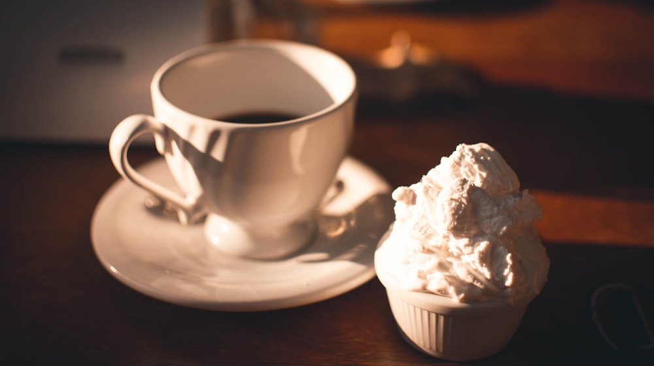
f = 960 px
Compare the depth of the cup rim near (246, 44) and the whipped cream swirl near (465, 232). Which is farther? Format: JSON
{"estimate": "cup rim"}
